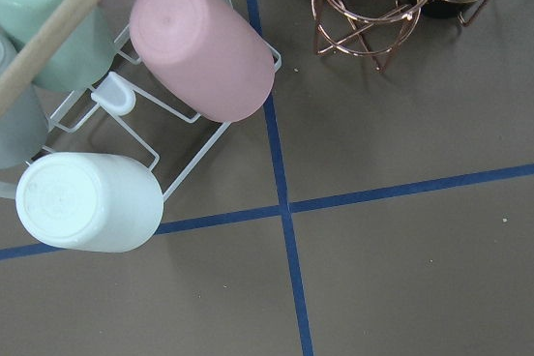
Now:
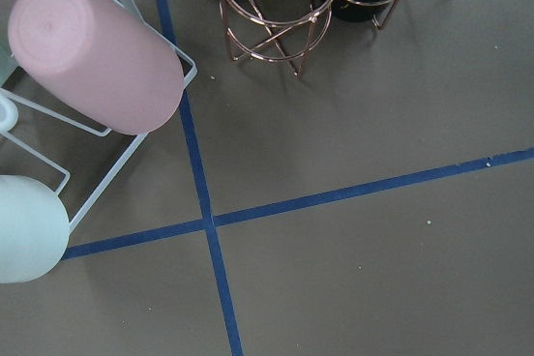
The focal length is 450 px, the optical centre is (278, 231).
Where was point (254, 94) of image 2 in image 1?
[336, 86]
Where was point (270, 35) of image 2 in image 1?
[354, 30]
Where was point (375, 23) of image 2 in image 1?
[461, 20]
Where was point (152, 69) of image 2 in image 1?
[251, 61]
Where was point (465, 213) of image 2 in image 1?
out of view
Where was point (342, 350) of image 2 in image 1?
[407, 341]
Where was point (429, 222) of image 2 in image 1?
[505, 219]
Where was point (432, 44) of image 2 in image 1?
[519, 42]
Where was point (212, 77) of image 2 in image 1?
[295, 70]
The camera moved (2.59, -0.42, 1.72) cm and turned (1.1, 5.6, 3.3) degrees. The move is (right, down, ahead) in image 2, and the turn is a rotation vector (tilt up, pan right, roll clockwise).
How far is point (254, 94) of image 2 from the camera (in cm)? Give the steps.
Match in image 1: (336, 86)
Lens distortion: small
With the camera's turn undone = (336, 86) rotated by (-1.1, -5.6, -3.3) degrees = (283, 95)
Shift in x = 283 - 254 = 29 px
Pixels from centre = 283 - 278 = 5 px
Depth = (focal length * move right - pixels from centre * move ahead) / shift = (450 * 2.59 - 5 * 1.72) / 29 = (1165.5 - 8.6) / 29 = 1156.9 / 29 = 39.9 cm
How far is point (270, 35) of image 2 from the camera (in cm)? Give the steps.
Match in image 1: (354, 30)
Lens distortion: small
With the camera's turn undone = (354, 30) rotated by (-1.1, -5.6, -3.3) degrees = (298, 40)
Shift in x = 298 - 270 = 28 px
Pixels from centre = 298 - 278 = 20 px
Depth = (focal length * move right - pixels from centre * move ahead) / shift = (450 * 2.59 - 20 * 1.72) / 28 = (1165.5 - 34.4) / 28 = 1131.1 / 28 = 40.4 cm
